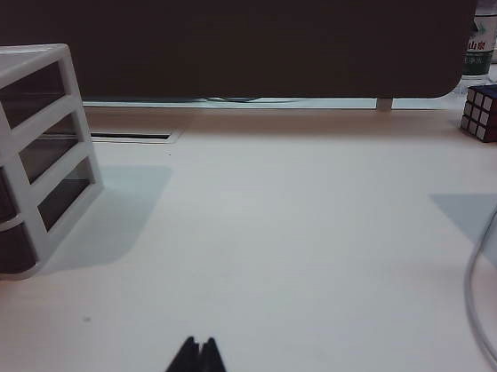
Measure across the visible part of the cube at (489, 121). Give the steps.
Actual span ≈ 7.3 cm
Endpoints: (489, 85), (489, 141)
Apparent span = 141 - 85 = 56 px
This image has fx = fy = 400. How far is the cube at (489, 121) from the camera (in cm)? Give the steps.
Distance from the camera = focal length · actual span / apparent span = 400 · 7.3 / 56 = 52.1 cm
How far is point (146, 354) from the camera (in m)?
0.272
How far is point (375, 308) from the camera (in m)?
0.299
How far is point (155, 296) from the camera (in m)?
0.318
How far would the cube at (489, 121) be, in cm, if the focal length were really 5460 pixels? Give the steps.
Distance from the camera = focal length · actual span / apparent span = 5460 · 7.3 / 56 = 711.8 cm
